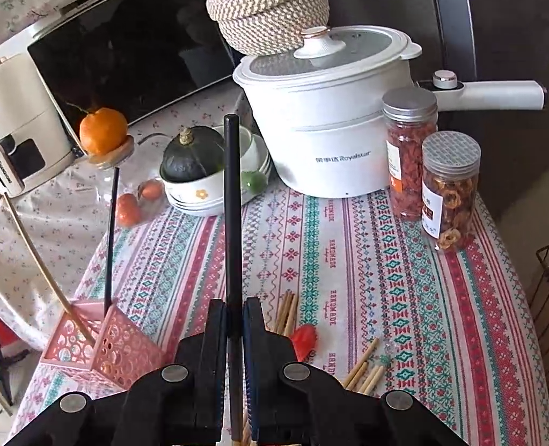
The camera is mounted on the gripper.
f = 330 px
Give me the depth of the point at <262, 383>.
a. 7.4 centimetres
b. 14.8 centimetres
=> a.
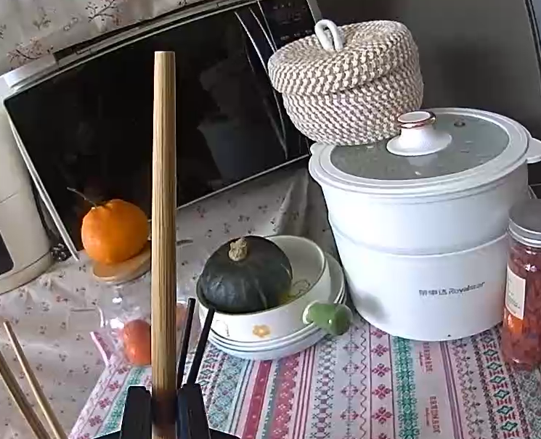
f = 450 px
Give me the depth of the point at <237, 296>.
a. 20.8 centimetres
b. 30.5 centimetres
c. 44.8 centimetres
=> c.
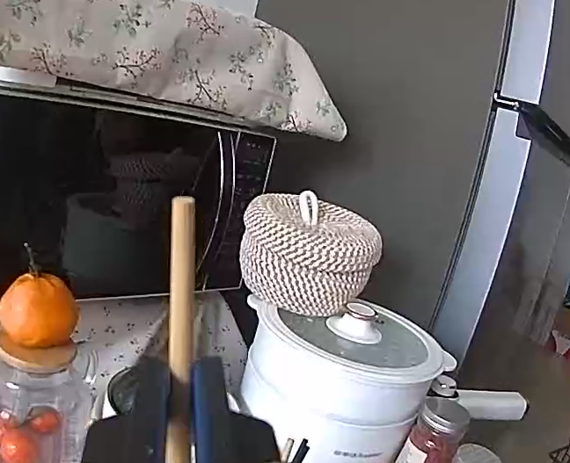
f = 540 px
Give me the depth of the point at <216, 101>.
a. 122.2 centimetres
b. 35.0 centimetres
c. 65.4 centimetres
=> c.
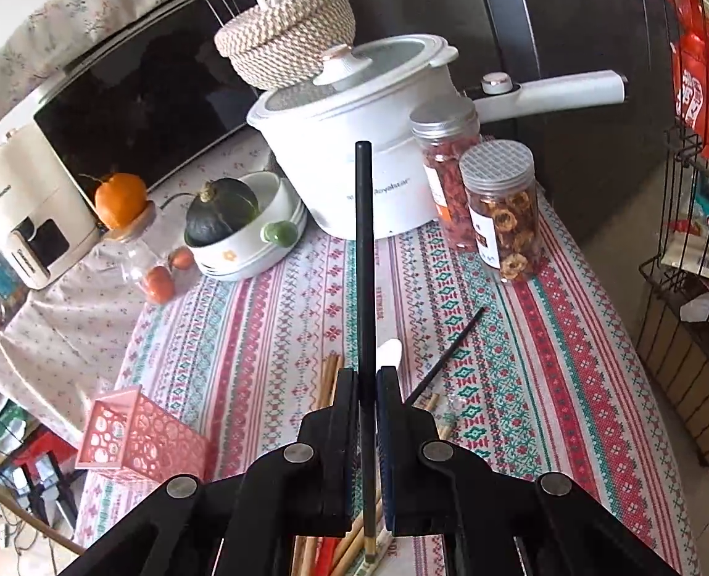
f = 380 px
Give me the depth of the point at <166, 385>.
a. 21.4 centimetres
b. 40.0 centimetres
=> b.
